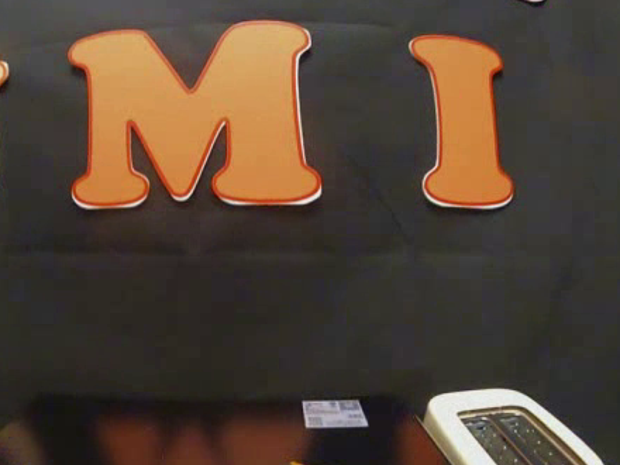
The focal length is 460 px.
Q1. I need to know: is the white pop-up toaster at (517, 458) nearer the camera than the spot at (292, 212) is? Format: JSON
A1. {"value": true}

